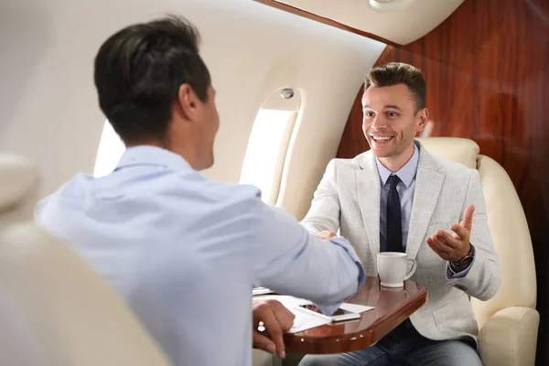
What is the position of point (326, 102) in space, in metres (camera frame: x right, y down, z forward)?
(0.30, -0.46, 3.54)

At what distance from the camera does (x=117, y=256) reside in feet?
3.58

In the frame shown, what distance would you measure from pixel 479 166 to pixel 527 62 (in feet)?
2.18

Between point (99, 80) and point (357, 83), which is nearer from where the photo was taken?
point (99, 80)

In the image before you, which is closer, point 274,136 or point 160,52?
point 160,52

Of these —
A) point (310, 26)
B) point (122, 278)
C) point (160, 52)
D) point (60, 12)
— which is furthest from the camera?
point (310, 26)

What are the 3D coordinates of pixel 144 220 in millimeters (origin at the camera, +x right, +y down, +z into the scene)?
(-231, 67, 1095)

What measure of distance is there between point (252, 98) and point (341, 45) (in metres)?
0.66

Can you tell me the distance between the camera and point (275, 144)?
359 centimetres

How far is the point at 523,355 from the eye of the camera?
2.36 metres

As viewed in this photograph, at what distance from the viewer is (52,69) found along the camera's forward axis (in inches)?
79.6

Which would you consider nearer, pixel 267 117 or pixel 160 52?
pixel 160 52

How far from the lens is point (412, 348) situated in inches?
87.3

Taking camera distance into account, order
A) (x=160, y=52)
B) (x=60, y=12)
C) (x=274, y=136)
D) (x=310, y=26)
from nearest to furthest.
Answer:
(x=160, y=52), (x=60, y=12), (x=310, y=26), (x=274, y=136)

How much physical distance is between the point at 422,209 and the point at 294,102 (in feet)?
4.14

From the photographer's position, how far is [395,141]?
2.46 metres

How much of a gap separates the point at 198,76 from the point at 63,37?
903mm

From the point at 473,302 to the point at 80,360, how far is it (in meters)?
2.30

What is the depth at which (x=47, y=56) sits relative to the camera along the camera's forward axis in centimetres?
198

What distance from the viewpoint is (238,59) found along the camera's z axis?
9.20 feet

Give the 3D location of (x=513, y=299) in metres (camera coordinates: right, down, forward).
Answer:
(1.03, 0.50, 2.65)

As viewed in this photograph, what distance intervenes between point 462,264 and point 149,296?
1.25m

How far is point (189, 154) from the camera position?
131cm
